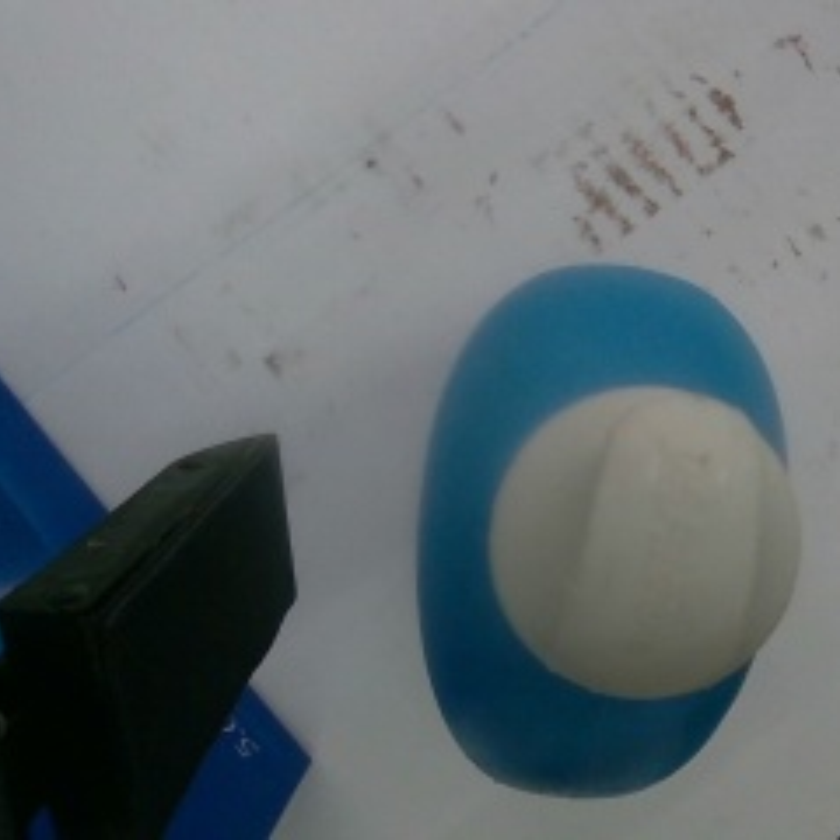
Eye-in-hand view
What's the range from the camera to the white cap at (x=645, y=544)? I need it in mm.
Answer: 69 mm
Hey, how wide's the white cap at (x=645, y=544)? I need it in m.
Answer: 0.031 m
